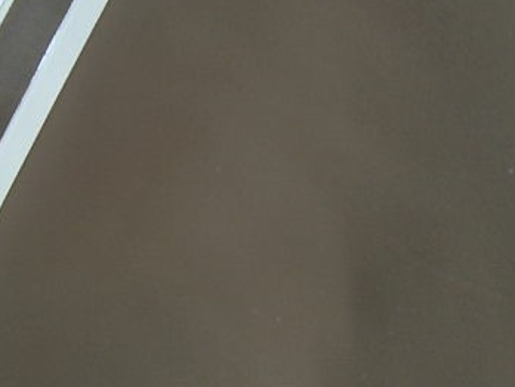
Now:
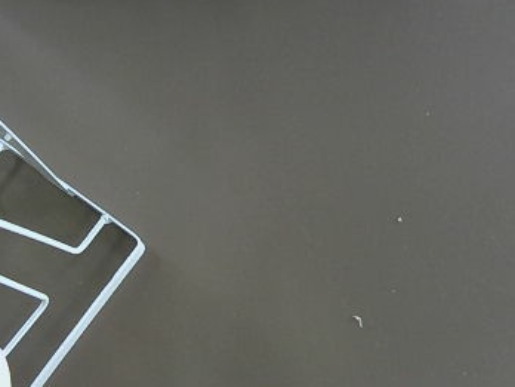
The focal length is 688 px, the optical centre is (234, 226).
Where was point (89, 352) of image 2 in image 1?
[130, 22]
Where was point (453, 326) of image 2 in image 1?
out of view
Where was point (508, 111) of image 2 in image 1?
out of view
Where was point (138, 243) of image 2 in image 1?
out of view
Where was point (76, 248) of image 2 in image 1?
out of view
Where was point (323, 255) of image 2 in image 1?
out of view
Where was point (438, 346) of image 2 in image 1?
out of view
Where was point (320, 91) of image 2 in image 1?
out of view
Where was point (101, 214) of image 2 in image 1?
out of view
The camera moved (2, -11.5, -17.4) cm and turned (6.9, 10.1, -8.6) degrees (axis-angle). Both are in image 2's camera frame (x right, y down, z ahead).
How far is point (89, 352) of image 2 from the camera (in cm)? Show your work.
Match in image 1: (130, 22)
Lens distortion: small
Without the rotation = (130, 22) rotated by (-6.9, -10.1, 8.6) degrees = (33, 81)
Shift in y = 81 - 352 = -271 px
Pixels from centre = 81 - 226 = -145 px
Depth = (focal length · move down - pixels from centre · move ahead) / shift = (688 · (-11.5) - (-145) · (-17.4)) / (-271) = (-7912 - 2523) / (-271) = -10435 / (-271) = 38.5 cm
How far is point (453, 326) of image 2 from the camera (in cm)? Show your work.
Match in image 1: out of view, so can't triangulate
Depth ≈ 38.2 cm
